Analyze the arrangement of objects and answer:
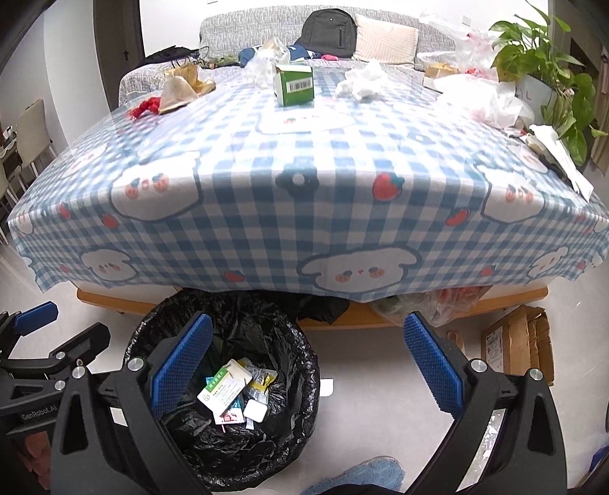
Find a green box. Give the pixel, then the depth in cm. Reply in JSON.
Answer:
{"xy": [295, 83], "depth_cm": 24.3}

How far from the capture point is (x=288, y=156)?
17.1cm

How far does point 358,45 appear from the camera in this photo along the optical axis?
1072 mm

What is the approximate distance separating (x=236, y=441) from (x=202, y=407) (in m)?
0.10

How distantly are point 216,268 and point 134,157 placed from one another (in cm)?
15.7

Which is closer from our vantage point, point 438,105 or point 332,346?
point 438,105

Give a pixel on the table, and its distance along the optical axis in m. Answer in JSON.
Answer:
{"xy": [305, 151], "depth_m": 0.177}

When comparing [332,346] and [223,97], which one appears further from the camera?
[332,346]

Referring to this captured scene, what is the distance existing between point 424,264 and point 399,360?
0.36 m

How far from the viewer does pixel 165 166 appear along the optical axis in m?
0.17

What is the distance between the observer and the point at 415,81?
500 millimetres

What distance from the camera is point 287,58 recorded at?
1.015 feet

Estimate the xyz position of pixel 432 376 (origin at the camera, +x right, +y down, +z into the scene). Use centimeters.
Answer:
(5.0, 5.0, 7.4)

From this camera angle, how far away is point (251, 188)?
0.17 m

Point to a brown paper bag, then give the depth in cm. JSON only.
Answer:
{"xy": [181, 89], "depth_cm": 27.6}

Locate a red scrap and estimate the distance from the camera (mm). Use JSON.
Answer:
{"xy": [144, 107], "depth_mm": 303}

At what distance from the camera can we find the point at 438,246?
21.4cm

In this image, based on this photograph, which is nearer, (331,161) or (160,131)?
(331,161)

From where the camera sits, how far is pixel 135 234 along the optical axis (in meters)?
0.20

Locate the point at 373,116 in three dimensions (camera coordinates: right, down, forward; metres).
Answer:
(0.079, -0.152, 0.239)

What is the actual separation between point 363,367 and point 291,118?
50.6 centimetres
